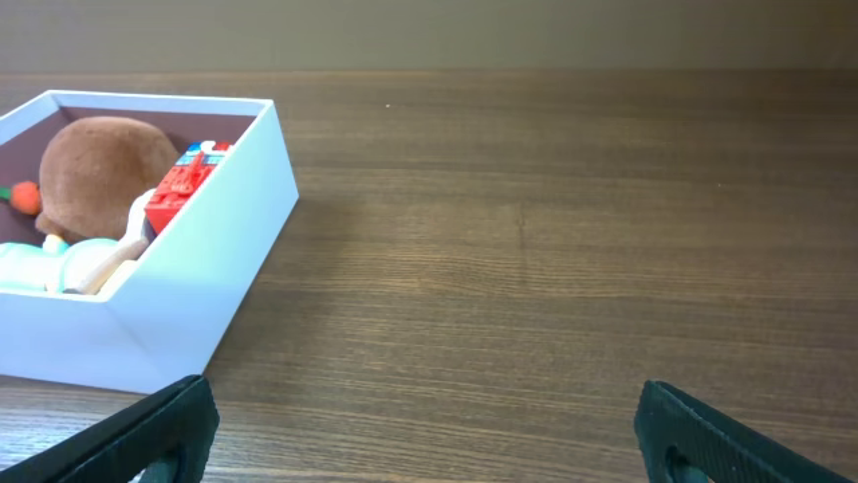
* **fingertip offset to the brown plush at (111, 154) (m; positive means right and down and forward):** (-0.214, -0.002, +0.217)
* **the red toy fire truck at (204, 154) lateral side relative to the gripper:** left
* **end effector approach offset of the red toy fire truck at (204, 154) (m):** 0.230
